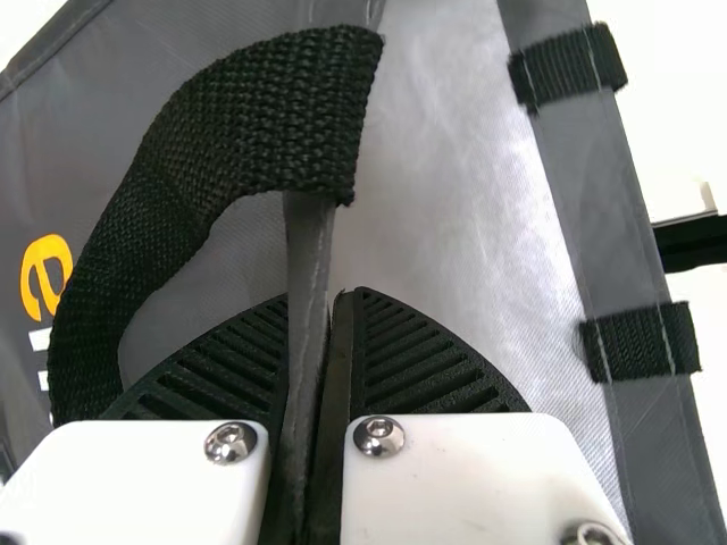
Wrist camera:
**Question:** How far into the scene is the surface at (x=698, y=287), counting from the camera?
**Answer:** roughly 31.0 cm

